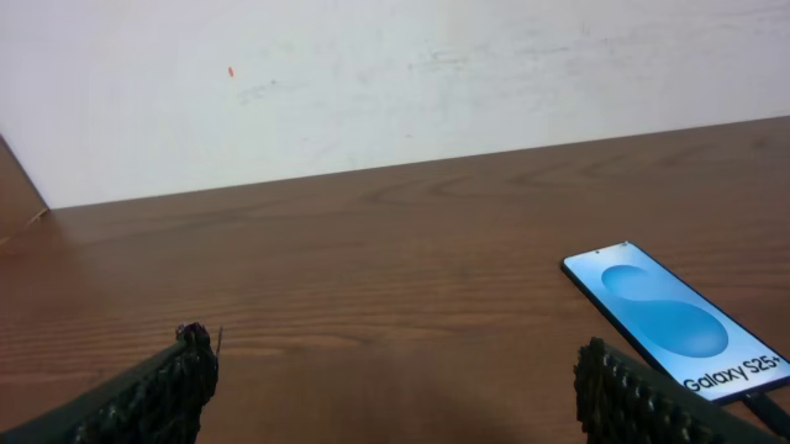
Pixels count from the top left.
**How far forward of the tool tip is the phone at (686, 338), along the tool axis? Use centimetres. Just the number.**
14.2

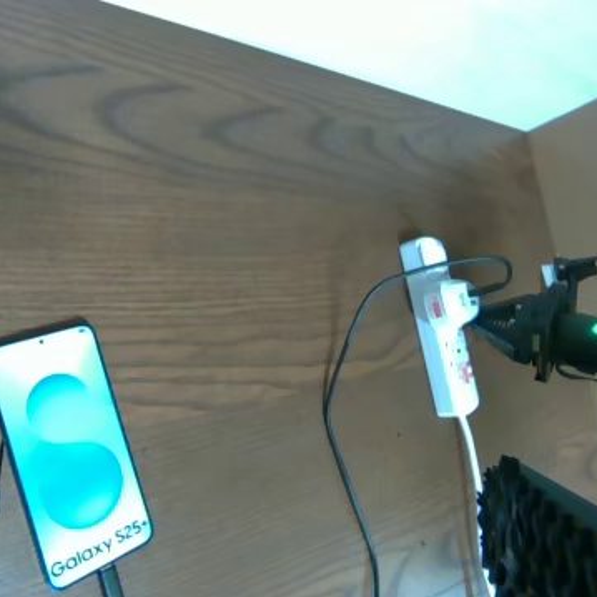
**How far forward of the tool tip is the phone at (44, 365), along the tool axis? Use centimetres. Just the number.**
22.6

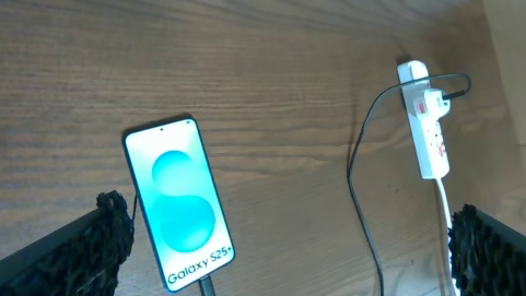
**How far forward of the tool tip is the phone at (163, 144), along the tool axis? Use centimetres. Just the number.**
22.6

